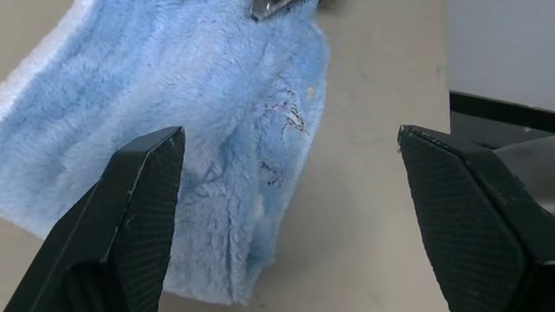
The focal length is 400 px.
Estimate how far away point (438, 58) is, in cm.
23.3
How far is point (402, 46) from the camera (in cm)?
23.9
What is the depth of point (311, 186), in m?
0.179
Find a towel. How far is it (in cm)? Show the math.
Location: (157, 55)
Endpoints: (32, 52), (301, 165)
Span in the image = √((301 − 32)² + (165 − 52)²) = 292 px
True span ≈ 12.7 cm
Distance = focal length × true span ÷ span in the image = 400 × 12.7 ÷ 292 = 17.4 cm
